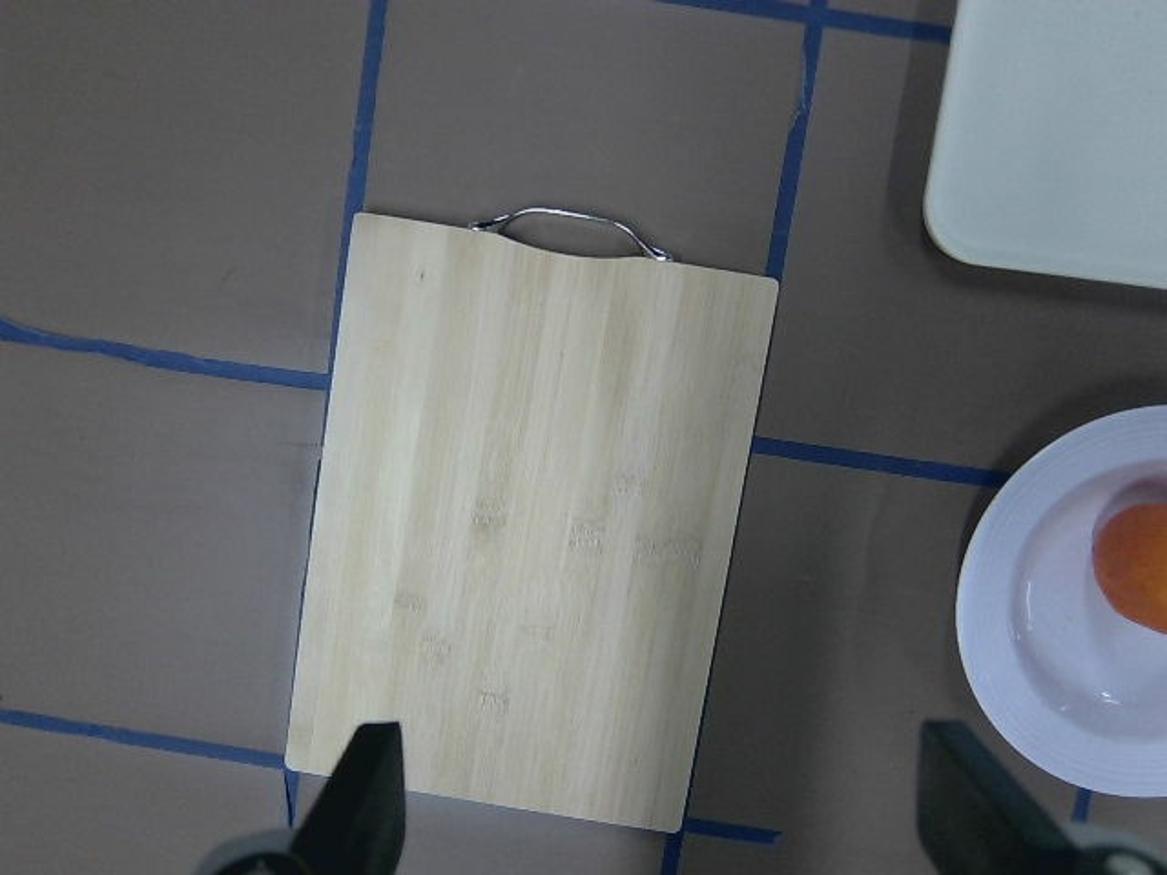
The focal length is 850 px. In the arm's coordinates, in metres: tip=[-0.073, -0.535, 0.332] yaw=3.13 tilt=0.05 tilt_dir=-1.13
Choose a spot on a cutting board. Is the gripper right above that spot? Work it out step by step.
Cutting board: at (540, 411)
Where the gripper would land: (626, 499)
Gap right in the image: about -0.048 m
Gap up in the image: about 0.052 m
Image right, in the arm's axes = (cos(yaw), sin(yaw)) = (cos(3.13), sin(3.13)) = (-1.000, 0.012)
Image up, in the arm's axes = (-sin(yaw), cos(yaw)) = (-0.012, -1.000)
Move = gap right * image right + gap up * image up = -0.048 * (-1.000, 0.012) + 0.052 * (-0.012, -1.000) = (0.047, -0.053) m
Goal = tip + move = (-0.073, -0.535) + (0.047, -0.053) = (-0.026, -0.588) m
Distance to move = sqrt(0.047^2 + (-0.053)^2) = 0.071 m
Lined up (within 0.02 m)? 0.071 >= 0.02, so no
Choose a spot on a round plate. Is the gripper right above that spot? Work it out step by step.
Round plate: at (1067, 675)
Where the gripper would land: (626, 499)
Gap right in the image: about 0.254 m
Gap up in the image: about -0.109 m
Image right, in the arm's axes = (cos(yaw), sin(yaw)) = (cos(3.13), sin(3.13)) = (-1.000, 0.012)
Image up, in the arm's axes = (-sin(yaw), cos(yaw)) = (-0.012, -1.000)
Move = gap right * image right + gap up * image up = 0.254 * (-1.000, 0.012) + (-0.109) * (-0.012, -1.000) = (-0.253, 0.112) m
Goal = tip + move = (-0.073, -0.535) + (-0.253, 0.112) = (-0.326, -0.423) m
Distance to move = sqrt((-0.253)^2 + 0.112^2) = 0.277 m
Lined up (within 0.02 m)? 0.277 >= 0.02, so no
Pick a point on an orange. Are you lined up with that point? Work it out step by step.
Orange: at (1133, 542)
Where the gripper would land: (626, 499)
Gap right in the image: about 0.266 m
Gap up in the image: about -0.023 m
Image right, in the arm's axes = (cos(yaw), sin(yaw)) = (cos(3.13), sin(3.13)) = (-1.000, 0.012)
Image up, in the arm's axes = (-sin(yaw), cos(yaw)) = (-0.012, -1.000)
Move = gap right * image right + gap up * image up = 0.266 * (-1.000, 0.012) + (-0.023) * (-0.012, -1.000) = (-0.266, 0.026) m
Goal = tip + move = (-0.073, -0.535) + (-0.266, 0.026) = (-0.339, -0.509) m
Distance to move = sqrt((-0.266)^2 + 0.026^2) = 0.267 m
Lined up (within 0.02 m)? 0.267 >= 0.02, so no
